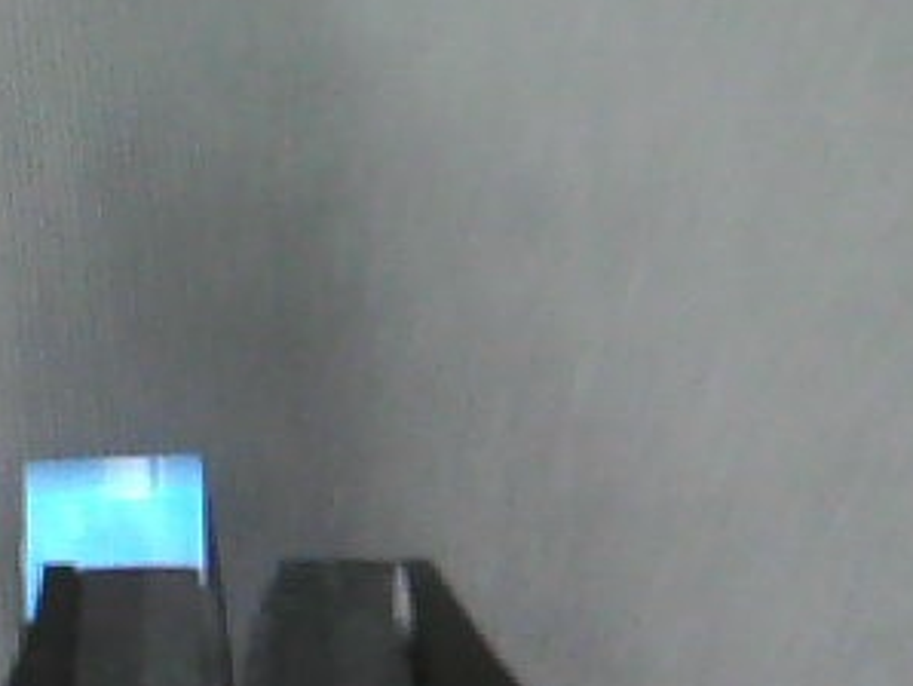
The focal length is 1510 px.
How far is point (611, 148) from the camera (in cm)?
31.5
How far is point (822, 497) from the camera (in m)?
0.30
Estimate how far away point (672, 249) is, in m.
0.31
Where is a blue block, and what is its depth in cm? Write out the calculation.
Position in the image: (96, 512)
Edge pixels: (26, 540), (206, 533)
Size in the image = √((206 - 26)² + (540 - 533)²) = 180 px
True size ≈ 3.0 cm
Distance from the camera = focal length · true size / size in the image = 1510 · 3.0 / 180 = 25.2 cm
